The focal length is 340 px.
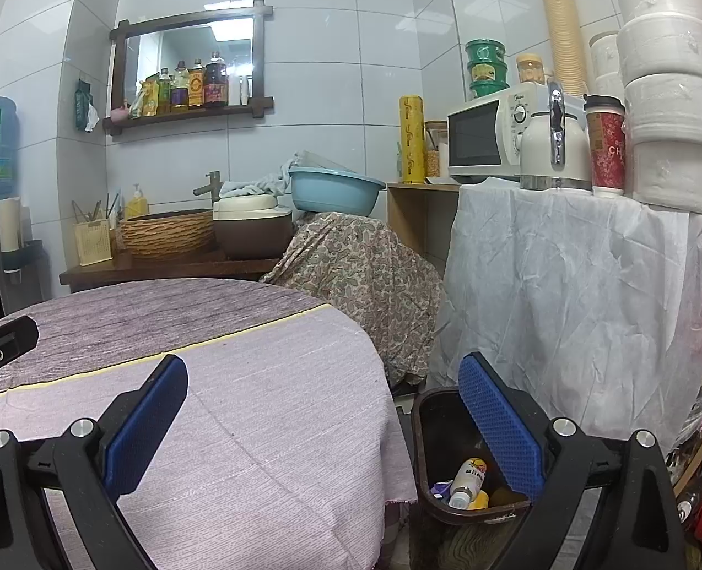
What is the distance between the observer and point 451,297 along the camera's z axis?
0.893m

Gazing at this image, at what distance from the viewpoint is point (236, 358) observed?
41.9cm

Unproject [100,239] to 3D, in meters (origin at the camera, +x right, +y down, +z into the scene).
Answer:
(-0.902, -0.150, 0.974)

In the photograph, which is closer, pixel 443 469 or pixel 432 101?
pixel 443 469

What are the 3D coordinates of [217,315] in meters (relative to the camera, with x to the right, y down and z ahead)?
(-0.229, 0.055, 0.552)

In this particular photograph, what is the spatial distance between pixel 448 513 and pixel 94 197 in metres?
1.516

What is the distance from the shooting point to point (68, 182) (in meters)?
0.853

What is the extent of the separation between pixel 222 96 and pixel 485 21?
3.684ft

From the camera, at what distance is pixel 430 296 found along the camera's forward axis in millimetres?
1136

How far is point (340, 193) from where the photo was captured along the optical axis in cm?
104.8

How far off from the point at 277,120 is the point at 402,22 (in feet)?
2.634

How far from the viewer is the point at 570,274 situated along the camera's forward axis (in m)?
0.491

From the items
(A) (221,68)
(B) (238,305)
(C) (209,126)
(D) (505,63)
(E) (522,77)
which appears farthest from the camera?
(C) (209,126)

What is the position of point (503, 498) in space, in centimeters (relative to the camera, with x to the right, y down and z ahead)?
(30.9, 42.6, 52.5)

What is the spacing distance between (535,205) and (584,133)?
0.653 feet

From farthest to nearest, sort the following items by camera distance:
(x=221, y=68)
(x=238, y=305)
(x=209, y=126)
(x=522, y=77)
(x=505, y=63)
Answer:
1. (x=209, y=126)
2. (x=221, y=68)
3. (x=505, y=63)
4. (x=522, y=77)
5. (x=238, y=305)

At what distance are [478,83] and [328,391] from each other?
105.0 cm

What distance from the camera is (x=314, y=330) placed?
50.9 cm

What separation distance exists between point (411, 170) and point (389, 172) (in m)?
0.208

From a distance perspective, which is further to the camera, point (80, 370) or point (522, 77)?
point (522, 77)

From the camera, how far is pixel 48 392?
0.274m

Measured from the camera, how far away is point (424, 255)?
61.12 inches

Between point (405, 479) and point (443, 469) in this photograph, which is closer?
point (405, 479)
